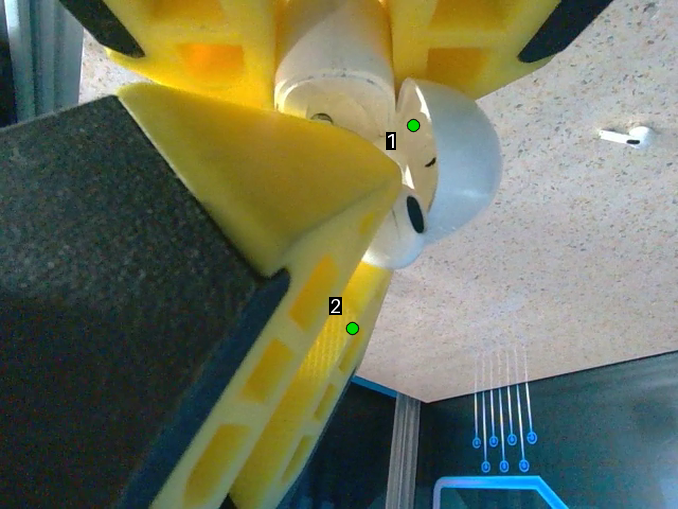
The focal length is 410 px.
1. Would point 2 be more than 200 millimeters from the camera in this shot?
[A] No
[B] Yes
A
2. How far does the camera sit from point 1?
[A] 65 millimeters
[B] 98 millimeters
A
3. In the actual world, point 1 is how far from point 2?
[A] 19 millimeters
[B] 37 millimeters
B
